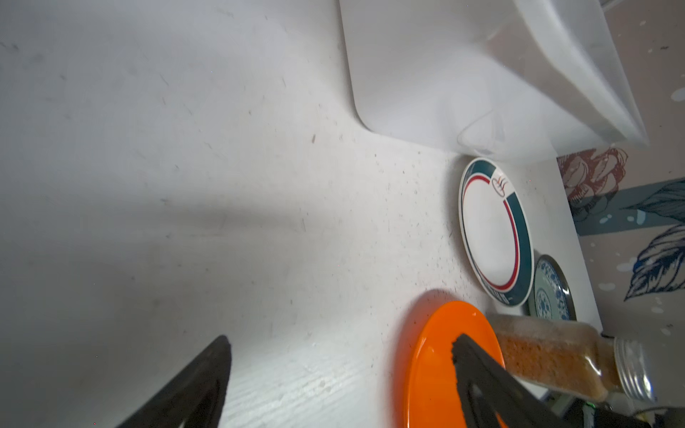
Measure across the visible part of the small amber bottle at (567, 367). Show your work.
Real span ~ 6.2 cm
Edge pixels: (560, 391), (582, 323)
Span in the image = sqrt((582 - 560)**2 + (391 - 323)**2) = 71 px
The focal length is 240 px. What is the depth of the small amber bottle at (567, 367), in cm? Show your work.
Depth = focal length * real span / span in the image = 240 * 6.2 / 71 = 21.0 cm
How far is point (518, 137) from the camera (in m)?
0.257
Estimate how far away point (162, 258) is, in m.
0.128
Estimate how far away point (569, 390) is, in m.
0.217
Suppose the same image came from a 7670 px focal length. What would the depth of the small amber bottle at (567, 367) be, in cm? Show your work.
Depth = focal length * real span / span in the image = 7670 * 6.2 / 71 = 669.8 cm
